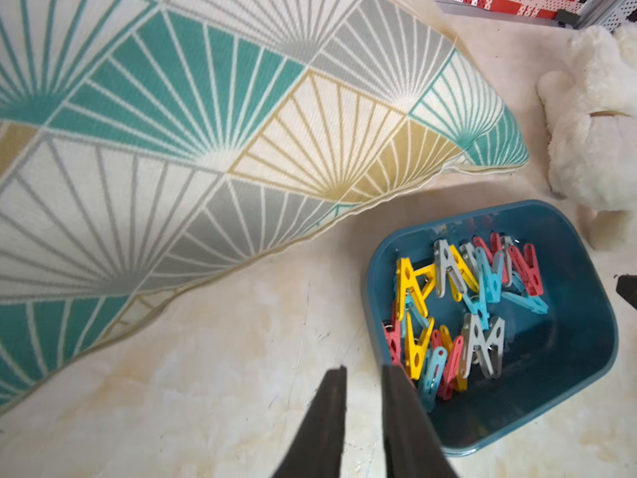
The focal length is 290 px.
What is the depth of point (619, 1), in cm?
56.9
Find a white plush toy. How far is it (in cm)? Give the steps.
Location: (604, 101)
Opposite edges: (594, 26), (622, 244)
Apparent span = √((622 − 594)² + (244 − 26)²) = 220 px
Actual span ≈ 27.4 cm
Distance = focal length × actual span ÷ apparent span = 290 × 27.4 ÷ 220 = 36.1 cm
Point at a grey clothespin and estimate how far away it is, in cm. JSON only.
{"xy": [445, 261], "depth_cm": 29.9}
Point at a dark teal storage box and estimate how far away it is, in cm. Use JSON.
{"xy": [561, 345], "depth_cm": 32.1}
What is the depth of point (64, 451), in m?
0.198
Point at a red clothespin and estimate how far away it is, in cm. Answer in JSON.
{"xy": [527, 268], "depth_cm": 32.9}
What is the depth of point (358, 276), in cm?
29.5
